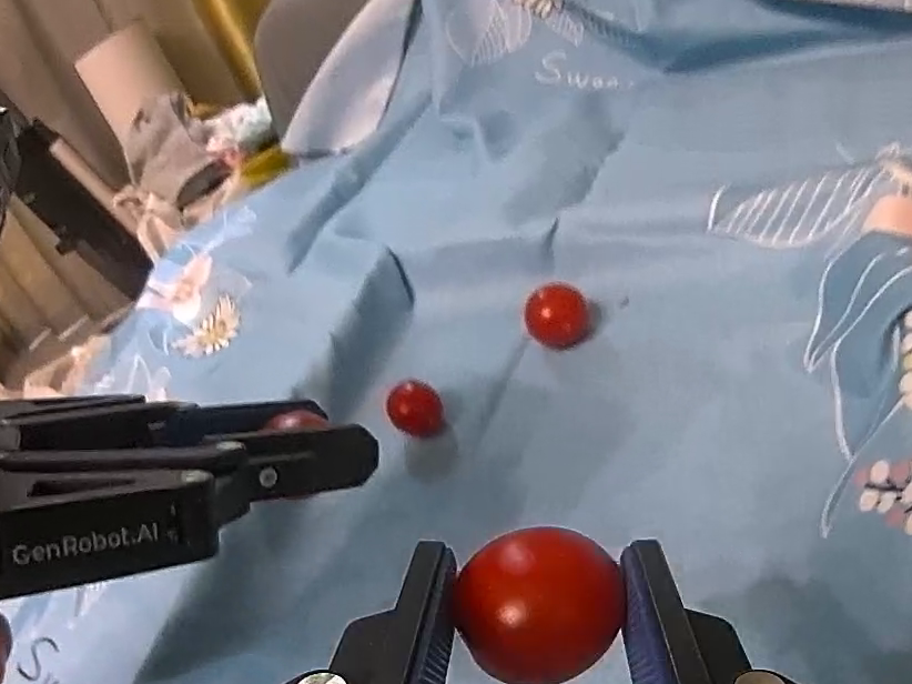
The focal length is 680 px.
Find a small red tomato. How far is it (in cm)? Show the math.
Location: (538, 602)
Edges: (468, 646), (613, 562)
Size in pixels = √((613 − 468)² + (646 − 562)²) = 168 px
Real size ≈ 2.8 cm
Depth = focal length × real size ÷ size in pixels = 680 × 2.8 ÷ 168 = 11.3 cm
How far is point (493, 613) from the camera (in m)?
0.105
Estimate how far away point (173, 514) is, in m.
0.120
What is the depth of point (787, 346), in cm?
27.2
